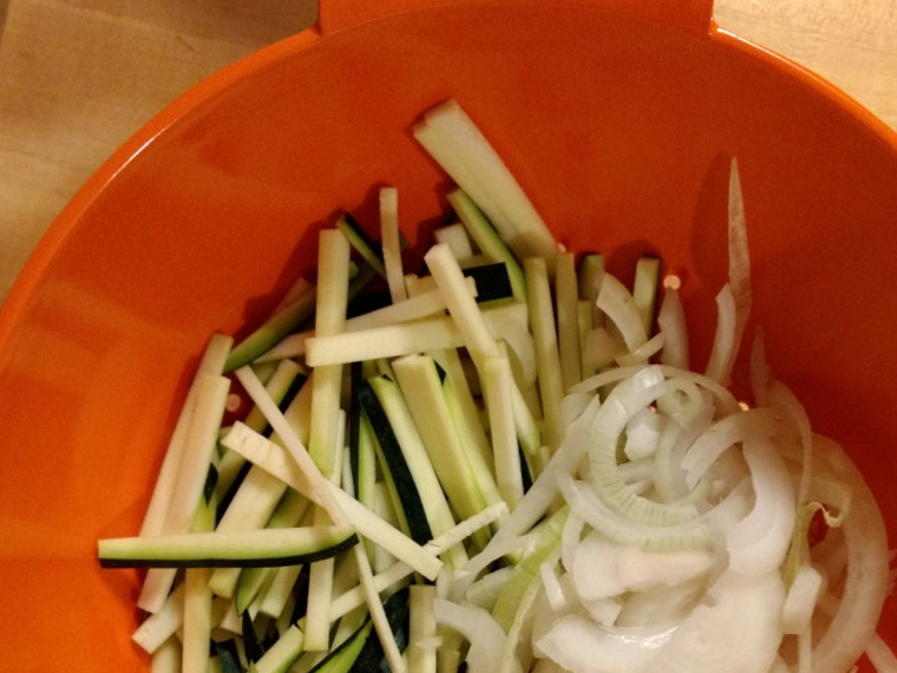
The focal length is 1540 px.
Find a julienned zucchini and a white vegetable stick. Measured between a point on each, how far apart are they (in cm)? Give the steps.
Julienned zucchini: at (229, 547), depth ≈ 35.9 cm
White vegetable stick: at (188, 475), depth ≈ 36.9 cm
Difference across the image ≈ 2.1 cm
Depth difference = 36.9 − 35.9 = 1.0 cm
Total distance = √(difference across the image² + depth difference²) = √(2.1² + 1.0²) = 2.3 cm
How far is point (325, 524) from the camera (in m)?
0.37
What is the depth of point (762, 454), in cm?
37.5
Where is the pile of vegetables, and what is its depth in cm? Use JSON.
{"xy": [507, 572], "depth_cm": 37.6}
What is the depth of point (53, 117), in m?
0.38
